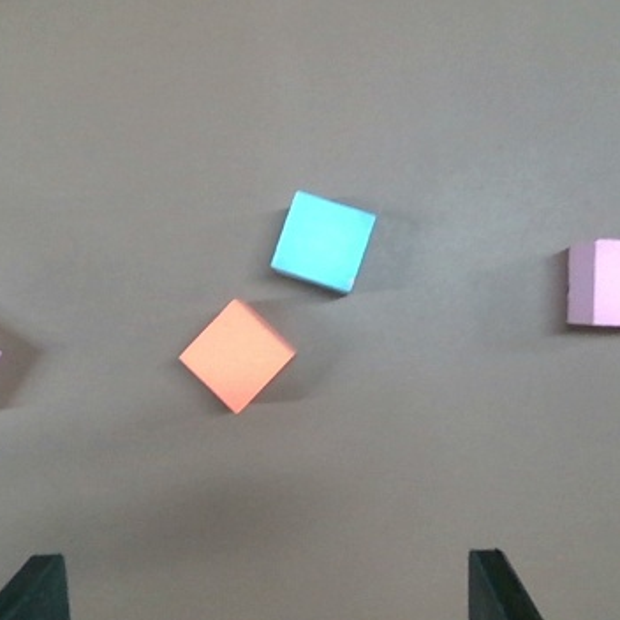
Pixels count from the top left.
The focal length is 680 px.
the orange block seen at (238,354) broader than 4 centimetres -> Yep.
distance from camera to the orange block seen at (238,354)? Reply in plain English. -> The orange block seen at (238,354) appears at a camera distance of 49.3 centimetres.
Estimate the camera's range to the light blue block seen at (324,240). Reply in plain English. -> The camera is separated from the light blue block seen at (324,240) by 49.6 centimetres.
